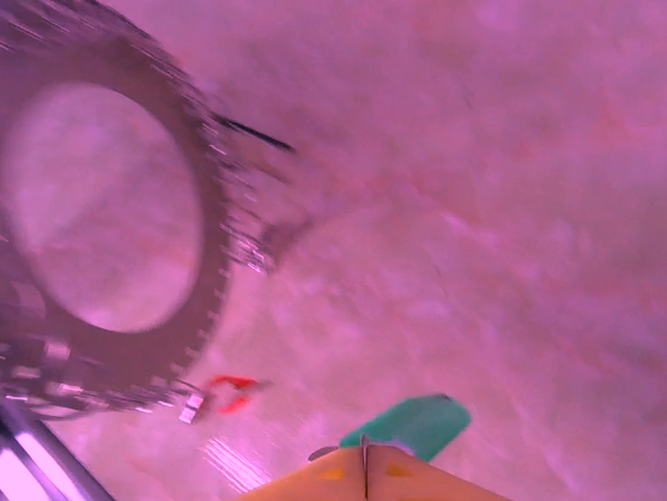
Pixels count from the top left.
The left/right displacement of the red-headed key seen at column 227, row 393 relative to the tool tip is 8 cm to the left.
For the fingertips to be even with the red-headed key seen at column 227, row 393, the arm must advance 17 cm.
